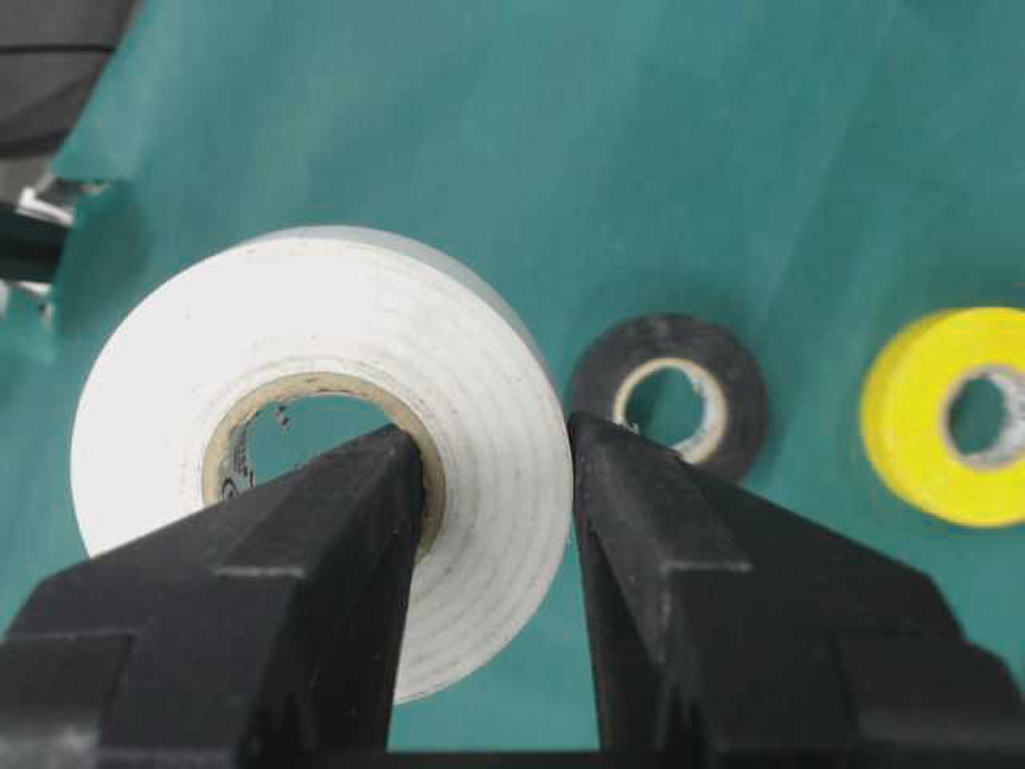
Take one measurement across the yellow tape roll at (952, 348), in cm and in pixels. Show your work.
Actual size: about 6.8 cm
Edge pixels: (943, 313), (943, 518)
Size in pixels = 518 - 313 = 205 px
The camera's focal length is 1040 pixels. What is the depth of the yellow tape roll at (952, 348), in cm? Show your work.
Depth = focal length * actual size / size in pixels = 1040 * 6.8 / 205 = 34.5 cm
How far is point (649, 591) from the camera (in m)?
0.10
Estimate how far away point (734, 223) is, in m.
0.34
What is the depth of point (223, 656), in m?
0.08
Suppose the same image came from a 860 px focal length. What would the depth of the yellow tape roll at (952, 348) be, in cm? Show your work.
Depth = focal length * actual size / size in pixels = 860 * 6.8 / 205 = 28.5 cm
